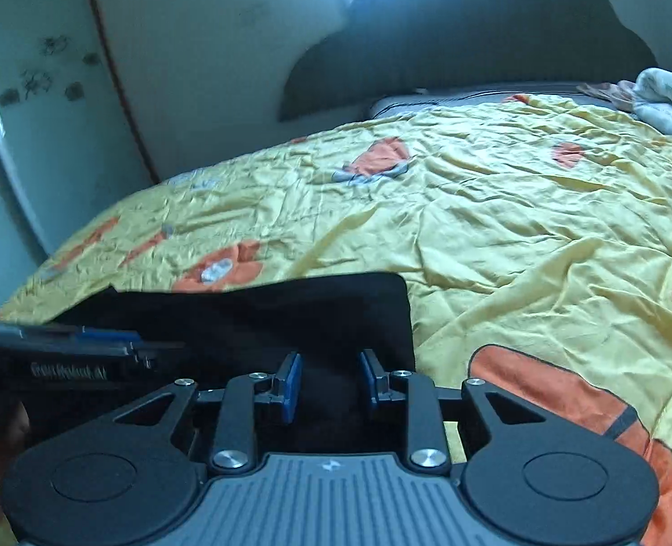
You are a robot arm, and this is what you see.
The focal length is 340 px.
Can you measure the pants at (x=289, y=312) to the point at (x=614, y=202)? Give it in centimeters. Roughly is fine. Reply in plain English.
Taking depth into account, the pants at (x=289, y=312) and the point at (x=614, y=202) are 29 centimeters apart.

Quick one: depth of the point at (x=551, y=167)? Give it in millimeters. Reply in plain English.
Looking through the camera, the point at (x=551, y=167) is about 309 millimeters away.

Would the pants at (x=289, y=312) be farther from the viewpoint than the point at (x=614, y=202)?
No

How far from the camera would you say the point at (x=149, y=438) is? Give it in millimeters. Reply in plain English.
Looking through the camera, the point at (x=149, y=438) is about 55 millimeters away.

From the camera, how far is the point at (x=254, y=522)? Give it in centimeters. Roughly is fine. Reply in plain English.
From the lens, the point at (x=254, y=522) is about 4 centimeters away.

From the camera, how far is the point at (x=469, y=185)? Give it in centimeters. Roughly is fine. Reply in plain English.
Seen from the camera, the point at (x=469, y=185) lies at a depth of 31 centimeters.

